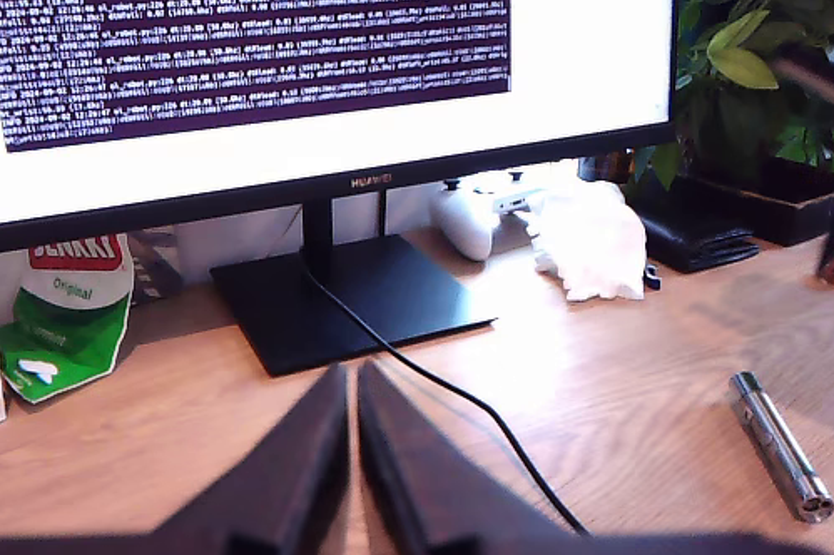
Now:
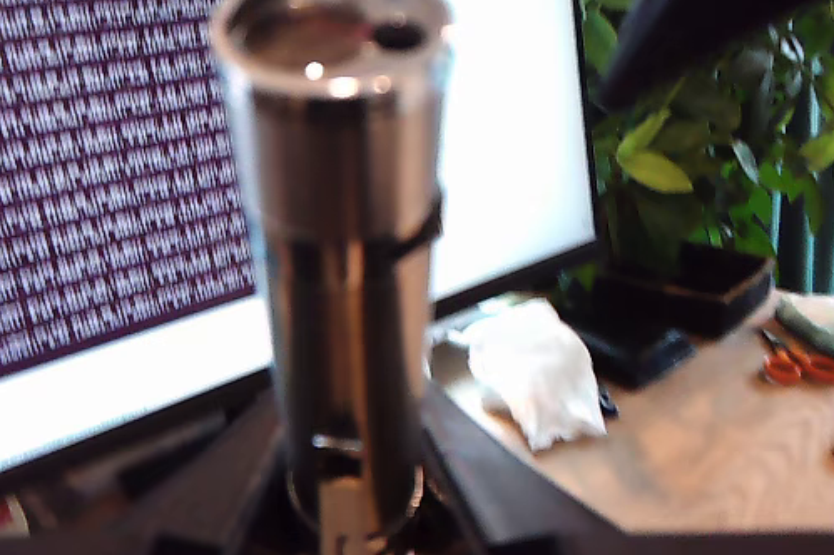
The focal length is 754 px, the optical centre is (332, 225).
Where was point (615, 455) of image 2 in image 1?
[647, 315]
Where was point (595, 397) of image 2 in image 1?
[641, 267]
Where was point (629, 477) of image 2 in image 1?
[653, 331]
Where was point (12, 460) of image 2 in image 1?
[125, 204]
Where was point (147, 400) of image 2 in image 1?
[234, 181]
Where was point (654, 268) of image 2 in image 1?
[733, 171]
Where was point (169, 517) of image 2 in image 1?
on the gripper
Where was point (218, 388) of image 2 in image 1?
[292, 185]
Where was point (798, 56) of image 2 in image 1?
out of view
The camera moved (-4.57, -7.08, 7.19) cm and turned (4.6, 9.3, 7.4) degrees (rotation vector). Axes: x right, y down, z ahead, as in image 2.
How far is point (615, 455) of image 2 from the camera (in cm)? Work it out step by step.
In image 1: (647, 315)
Lens distortion: small
Without the rotation = (647, 315) rotated by (-4.6, -9.3, -7.4) degrees = (526, 338)
Disparity in y = 338 - 455 = -117 px
Pixels from centre = 338 - 225 = 113 px
Depth = (focal length * move down - pixels from centre * move ahead) / disparity = (754 * (-7.08) - 113 * 7.19) / (-117) = (-5338.32 - 812.47) / (-117) = -6150.79 / (-117) = 52.6 cm
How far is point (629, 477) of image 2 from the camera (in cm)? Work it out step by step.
In image 1: (653, 331)
Lens distortion: small
Without the rotation = (653, 331) rotated by (-4.6, -9.3, -7.4) degrees = (534, 353)
Disparity in y = 353 - 477 = -124 px
Pixels from centre = 353 - 225 = 128 px
Depth = (focal length * move down - pixels from centre * move ahead) / disparity = (754 * (-7.08) - 128 * 7.19) / (-124) = (-5338.32 - 920.32) / (-124) = -6258.64 / (-124) = 50.5 cm
